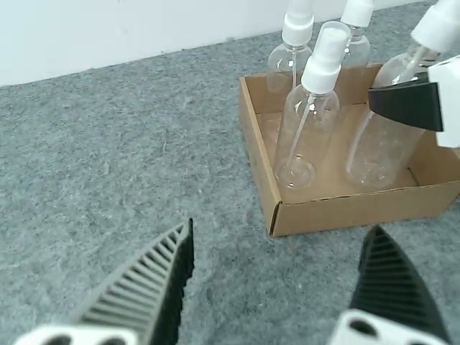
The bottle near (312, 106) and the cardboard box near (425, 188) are 11.6 centimetres apart.
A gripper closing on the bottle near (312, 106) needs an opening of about 4.2 centimetres.
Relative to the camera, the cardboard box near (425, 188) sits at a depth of 26.5 centimetres.
